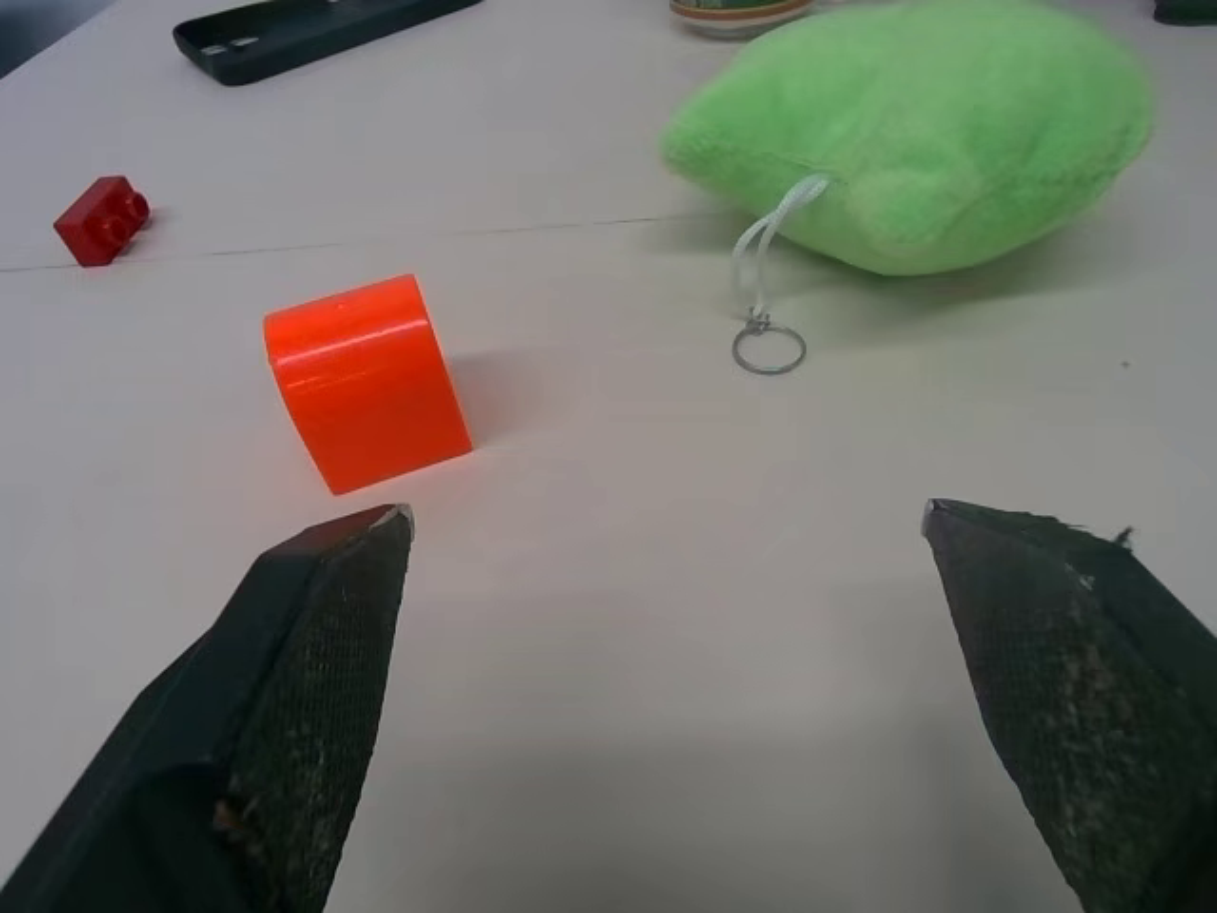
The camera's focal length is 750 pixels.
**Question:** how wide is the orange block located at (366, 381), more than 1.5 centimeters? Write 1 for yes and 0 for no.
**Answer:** 1

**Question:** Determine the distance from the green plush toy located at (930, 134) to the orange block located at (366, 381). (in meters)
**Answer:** 0.130 meters.

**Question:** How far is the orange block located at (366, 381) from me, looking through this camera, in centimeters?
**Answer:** 15.4 centimeters.

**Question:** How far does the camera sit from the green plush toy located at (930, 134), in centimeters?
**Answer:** 15.9 centimeters.

